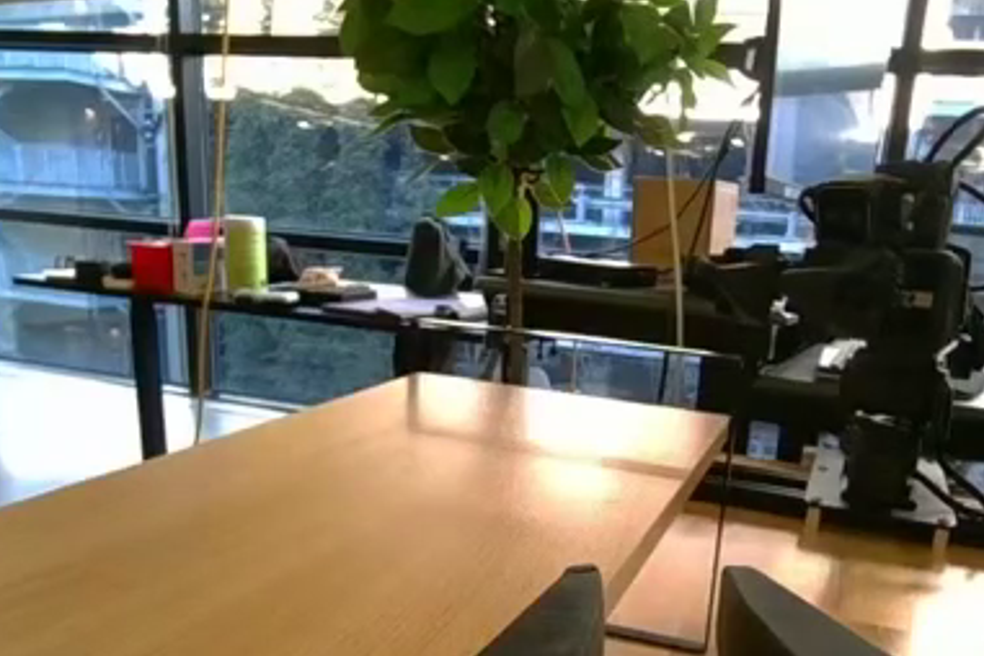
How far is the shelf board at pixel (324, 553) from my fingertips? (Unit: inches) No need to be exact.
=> Around 7 inches.
